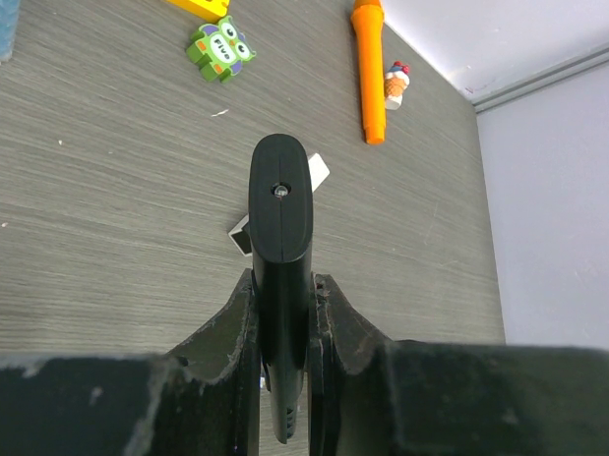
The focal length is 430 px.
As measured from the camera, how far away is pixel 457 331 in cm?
68.9

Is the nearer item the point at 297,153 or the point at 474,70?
the point at 297,153

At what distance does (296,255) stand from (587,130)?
3.137 feet

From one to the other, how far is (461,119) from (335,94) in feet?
1.448

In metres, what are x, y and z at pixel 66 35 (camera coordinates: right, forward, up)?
(-0.187, 0.329, 0.151)

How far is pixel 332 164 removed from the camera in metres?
0.542

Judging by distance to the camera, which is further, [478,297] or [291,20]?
[478,297]

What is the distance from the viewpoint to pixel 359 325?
9.3 centimetres

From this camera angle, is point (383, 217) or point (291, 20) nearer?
point (291, 20)

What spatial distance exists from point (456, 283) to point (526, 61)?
514mm

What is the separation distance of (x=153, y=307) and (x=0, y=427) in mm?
323

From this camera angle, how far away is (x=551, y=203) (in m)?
0.852

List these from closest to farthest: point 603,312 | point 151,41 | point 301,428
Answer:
1. point 151,41
2. point 301,428
3. point 603,312

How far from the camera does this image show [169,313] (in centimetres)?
34.3

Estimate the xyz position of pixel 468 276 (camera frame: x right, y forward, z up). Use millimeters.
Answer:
(295, 762, -87)

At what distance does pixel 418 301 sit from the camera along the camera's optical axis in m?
0.620

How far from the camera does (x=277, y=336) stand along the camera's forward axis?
11.1 cm

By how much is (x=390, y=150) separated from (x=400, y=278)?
0.198 metres

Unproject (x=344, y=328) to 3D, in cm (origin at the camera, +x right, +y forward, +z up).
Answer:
(0.9, 9.1, -2.2)

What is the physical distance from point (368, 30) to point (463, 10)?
0.256 meters

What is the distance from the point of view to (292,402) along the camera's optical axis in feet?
0.470

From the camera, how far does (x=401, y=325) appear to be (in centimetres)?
57.6

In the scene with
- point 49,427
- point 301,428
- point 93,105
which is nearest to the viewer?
point 49,427
